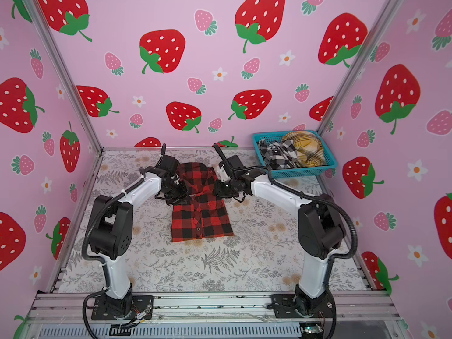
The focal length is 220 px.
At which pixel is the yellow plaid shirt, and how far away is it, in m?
(310, 151), 1.087 m
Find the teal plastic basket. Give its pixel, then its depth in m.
(297, 153), 1.102 m
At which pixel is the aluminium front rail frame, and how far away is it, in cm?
(54, 315), 74.0 cm
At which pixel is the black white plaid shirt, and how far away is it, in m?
(282, 155), 1.076 m
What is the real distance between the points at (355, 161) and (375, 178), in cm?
11.6
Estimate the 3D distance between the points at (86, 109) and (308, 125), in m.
1.120
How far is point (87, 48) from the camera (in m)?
0.847
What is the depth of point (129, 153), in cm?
121.6
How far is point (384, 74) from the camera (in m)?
0.793
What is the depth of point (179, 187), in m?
0.844
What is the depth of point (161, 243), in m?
0.903
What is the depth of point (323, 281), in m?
0.602
